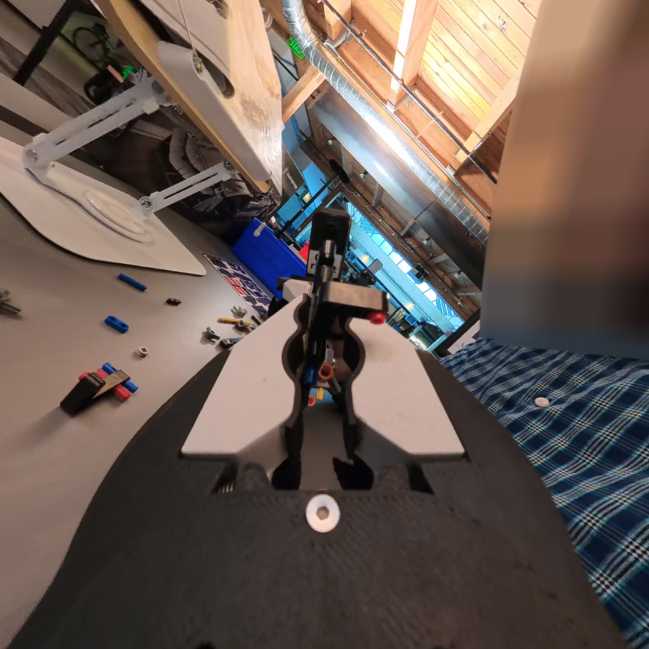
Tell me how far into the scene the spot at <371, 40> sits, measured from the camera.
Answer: Around 3.641 metres.
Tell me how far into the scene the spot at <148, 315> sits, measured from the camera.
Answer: Around 0.244 metres.
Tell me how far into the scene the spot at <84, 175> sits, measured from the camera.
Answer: Around 0.345 metres.
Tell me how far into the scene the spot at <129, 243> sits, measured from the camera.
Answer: Around 0.305 metres.
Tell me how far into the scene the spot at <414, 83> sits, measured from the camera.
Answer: Around 3.648 metres.
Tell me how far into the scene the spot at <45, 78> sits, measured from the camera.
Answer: Around 2.798 metres.
